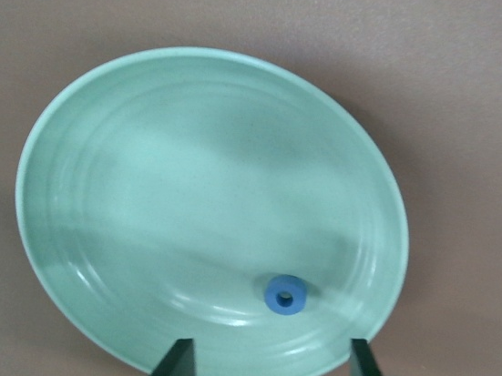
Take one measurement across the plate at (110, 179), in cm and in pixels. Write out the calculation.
True size ≈ 19.3 cm
Edge pixels: (20, 159), (403, 278)
Apparent size = √((403 − 20)² + (278 − 159)²) = 401 px
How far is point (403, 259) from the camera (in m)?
0.178
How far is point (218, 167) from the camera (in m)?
0.184
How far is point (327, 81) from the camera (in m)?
0.168
